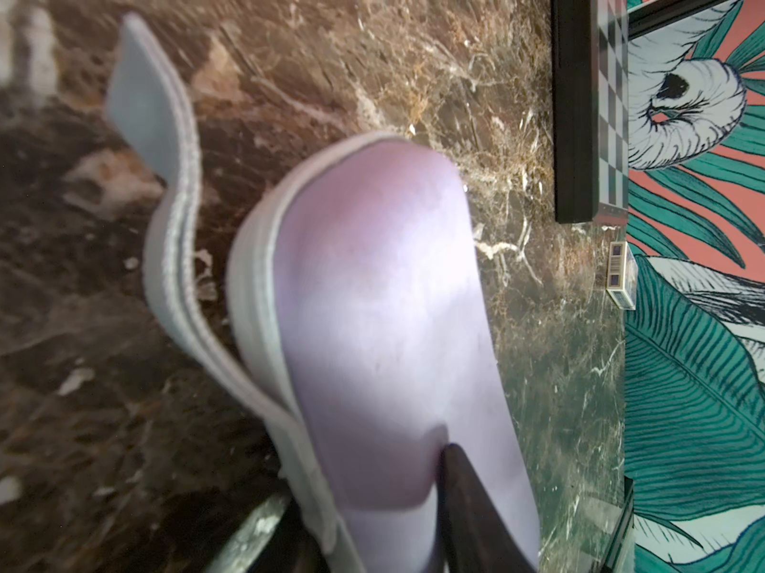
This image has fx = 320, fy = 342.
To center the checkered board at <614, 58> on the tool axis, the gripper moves 21.4cm right and 12.4cm up.
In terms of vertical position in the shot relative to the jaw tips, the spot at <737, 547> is further down.
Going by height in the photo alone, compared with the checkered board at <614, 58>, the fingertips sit lower.
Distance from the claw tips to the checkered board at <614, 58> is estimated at 37.8cm.
